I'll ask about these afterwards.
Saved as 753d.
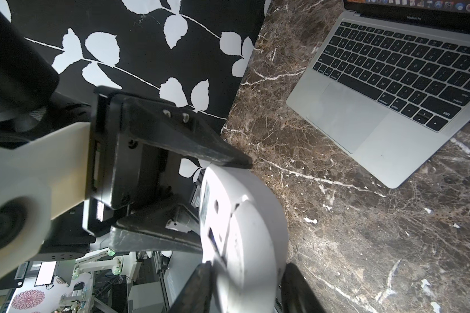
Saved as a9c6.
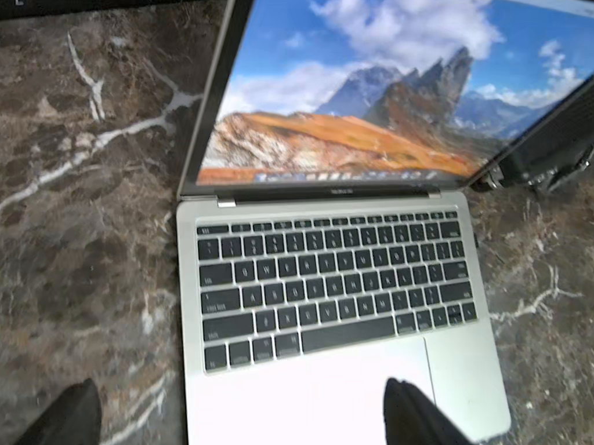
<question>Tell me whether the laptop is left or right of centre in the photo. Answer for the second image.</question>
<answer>right</answer>
